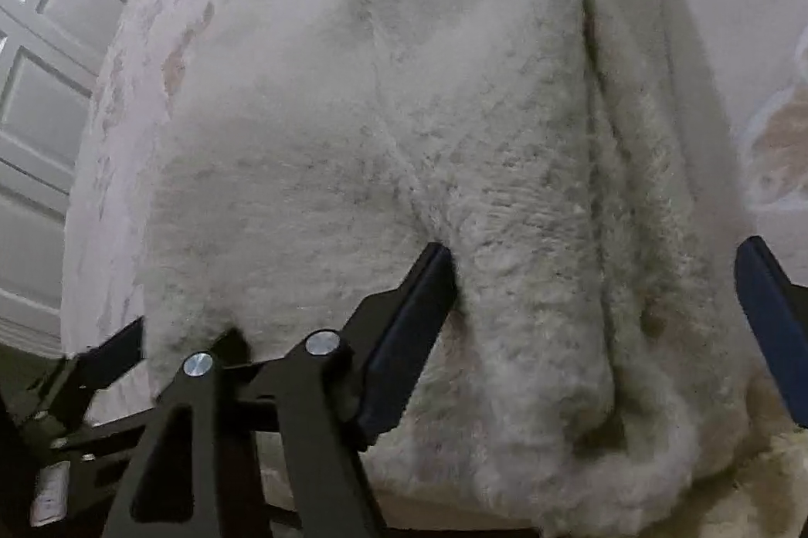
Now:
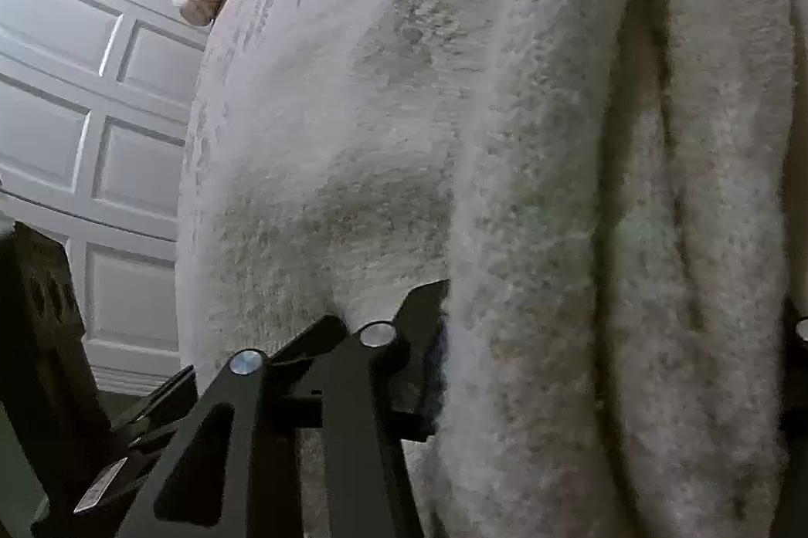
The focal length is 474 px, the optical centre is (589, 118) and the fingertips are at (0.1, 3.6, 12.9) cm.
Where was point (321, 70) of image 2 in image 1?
[268, 41]
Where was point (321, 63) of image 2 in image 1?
[268, 34]
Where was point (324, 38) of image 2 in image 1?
[271, 11]
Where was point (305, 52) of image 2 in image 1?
[249, 20]
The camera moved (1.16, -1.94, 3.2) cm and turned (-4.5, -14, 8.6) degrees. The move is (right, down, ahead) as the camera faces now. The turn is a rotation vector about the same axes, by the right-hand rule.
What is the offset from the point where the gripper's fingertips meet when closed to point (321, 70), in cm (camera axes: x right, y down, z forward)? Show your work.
Same point in image 1: (268, 41)
Lens distortion: too large to triangulate
Depth by eye ≈ 24.6 cm
Right of the camera ≈ -15.7 cm
Down from the camera ≈ -2.8 cm
Offset = (right, down, depth) - fingertips = (-15.7, -2.8, 24.6) - (0.1, 3.6, 12.9) = (-15.8, -6.4, 11.7) cm
Between the fingers? no
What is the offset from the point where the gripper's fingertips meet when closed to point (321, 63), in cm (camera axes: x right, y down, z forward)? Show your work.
Same point in image 1: (268, 34)
Lens distortion: too large to triangulate
Depth by eye ≈ 25.1 cm
Right of the camera ≈ -16.1 cm
Down from the camera ≈ -3.3 cm
Offset = (right, down, depth) - fingertips = (-16.1, -3.3, 25.1) - (0.1, 3.6, 12.9) = (-16.2, -6.9, 12.2) cm
Between the fingers? no
